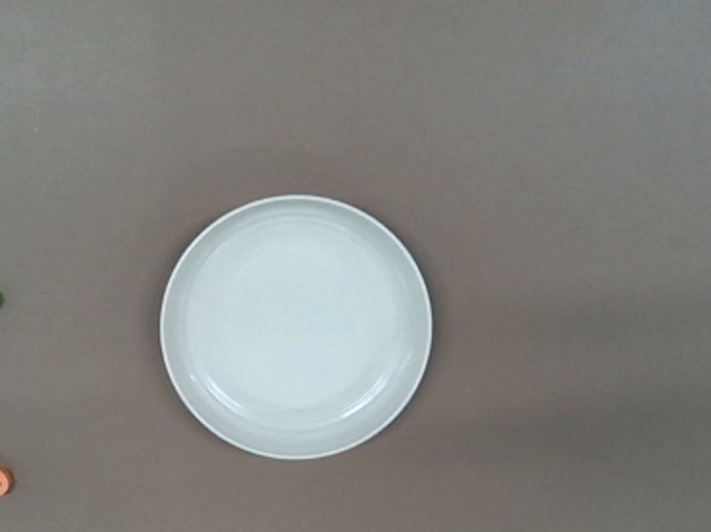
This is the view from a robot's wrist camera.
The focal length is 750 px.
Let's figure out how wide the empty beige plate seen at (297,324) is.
Roughly 200 millimetres
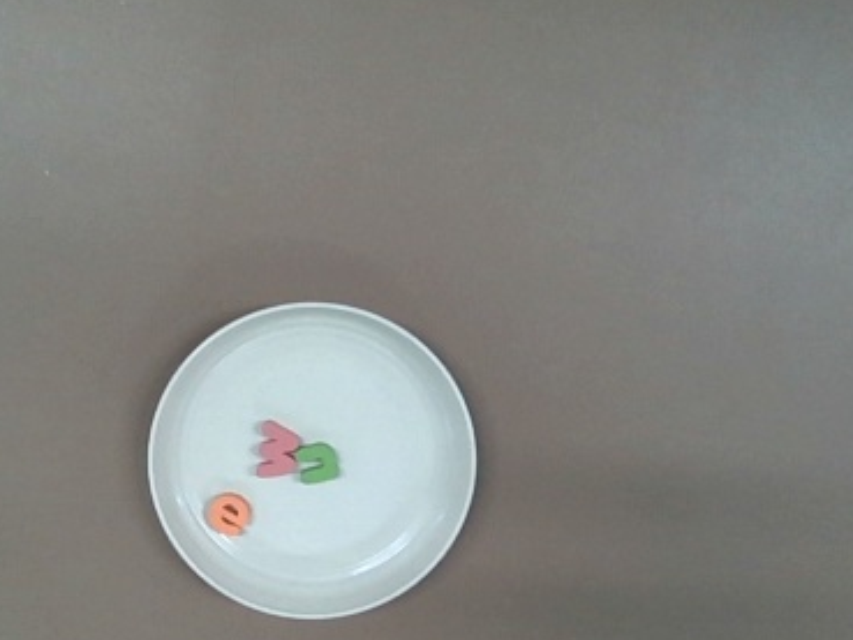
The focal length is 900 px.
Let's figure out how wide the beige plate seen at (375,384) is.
Roughly 200 millimetres
